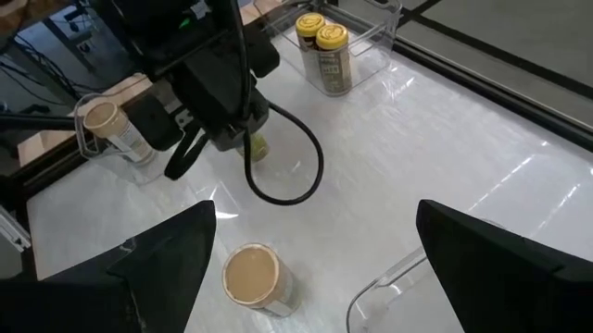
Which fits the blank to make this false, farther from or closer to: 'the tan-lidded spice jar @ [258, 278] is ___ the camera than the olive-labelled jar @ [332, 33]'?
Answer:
farther from
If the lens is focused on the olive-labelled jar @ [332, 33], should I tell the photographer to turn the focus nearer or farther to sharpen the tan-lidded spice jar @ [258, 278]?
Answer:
nearer
